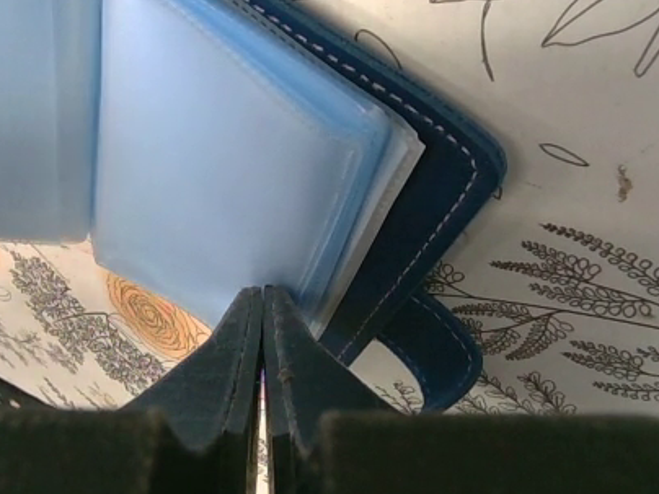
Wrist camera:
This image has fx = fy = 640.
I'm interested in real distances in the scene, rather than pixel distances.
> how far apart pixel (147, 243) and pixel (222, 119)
about 5.5 centimeters
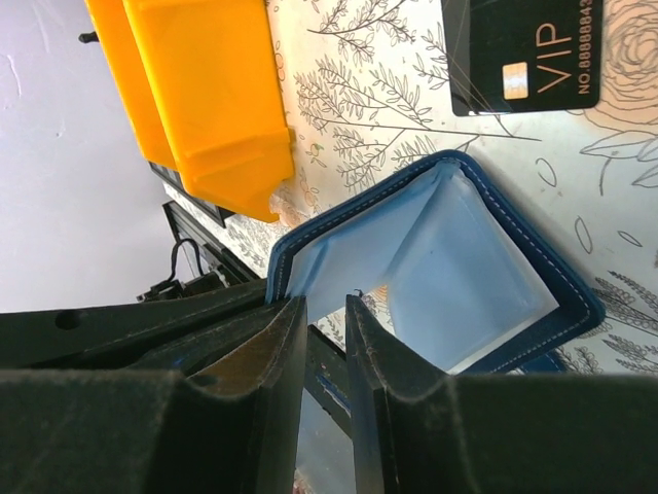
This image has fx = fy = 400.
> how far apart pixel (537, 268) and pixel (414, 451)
about 10.9 centimeters
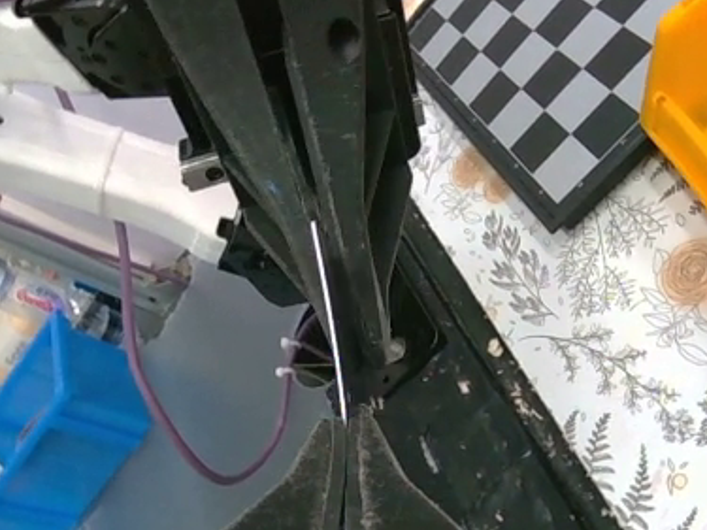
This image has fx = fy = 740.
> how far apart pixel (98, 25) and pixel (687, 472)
about 34.3 centimeters
